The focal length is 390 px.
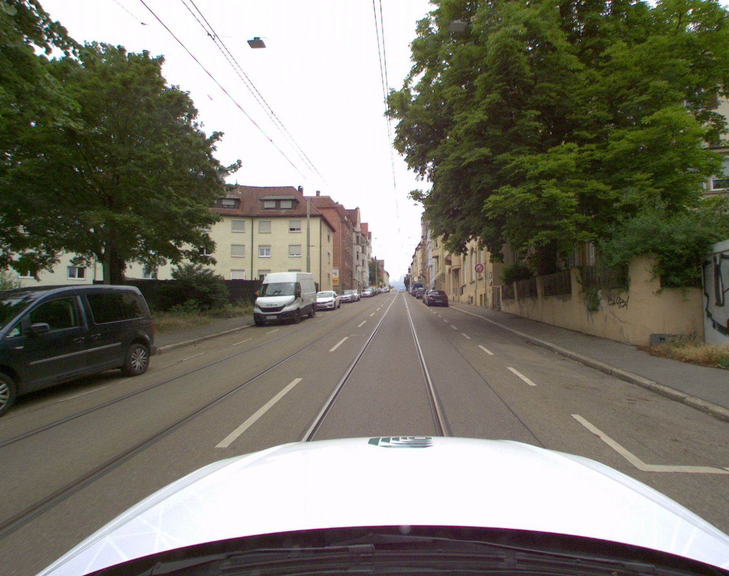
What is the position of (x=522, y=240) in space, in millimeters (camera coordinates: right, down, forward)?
(5168, -1533, 12340)

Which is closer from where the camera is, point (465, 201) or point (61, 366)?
point (61, 366)

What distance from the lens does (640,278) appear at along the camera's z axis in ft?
29.5

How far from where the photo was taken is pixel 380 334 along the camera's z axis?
13201 millimetres

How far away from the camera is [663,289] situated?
865cm

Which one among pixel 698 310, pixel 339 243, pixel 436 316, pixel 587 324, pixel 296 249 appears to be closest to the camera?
pixel 698 310

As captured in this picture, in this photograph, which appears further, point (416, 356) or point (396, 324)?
point (396, 324)

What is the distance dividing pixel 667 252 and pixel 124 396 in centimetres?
1102

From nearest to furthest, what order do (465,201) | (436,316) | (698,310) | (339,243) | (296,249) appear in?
1. (698,310)
2. (465,201)
3. (436,316)
4. (296,249)
5. (339,243)

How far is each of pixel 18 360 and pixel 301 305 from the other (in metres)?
14.4

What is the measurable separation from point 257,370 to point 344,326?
28.4ft

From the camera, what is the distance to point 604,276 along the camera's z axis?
10678mm

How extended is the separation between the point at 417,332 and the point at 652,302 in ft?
23.2

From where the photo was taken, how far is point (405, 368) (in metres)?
7.46

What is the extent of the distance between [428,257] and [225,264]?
1548 inches

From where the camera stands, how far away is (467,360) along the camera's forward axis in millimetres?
8250

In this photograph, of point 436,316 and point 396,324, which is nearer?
point 396,324

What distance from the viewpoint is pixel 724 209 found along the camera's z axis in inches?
324

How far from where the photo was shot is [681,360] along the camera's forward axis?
729cm

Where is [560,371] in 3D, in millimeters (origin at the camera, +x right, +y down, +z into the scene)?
(3765, 1589, 7175)

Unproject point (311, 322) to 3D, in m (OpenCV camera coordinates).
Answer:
(-2.50, 1.62, 18.87)

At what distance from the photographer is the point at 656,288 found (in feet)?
28.6

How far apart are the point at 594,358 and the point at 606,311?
2.78 metres
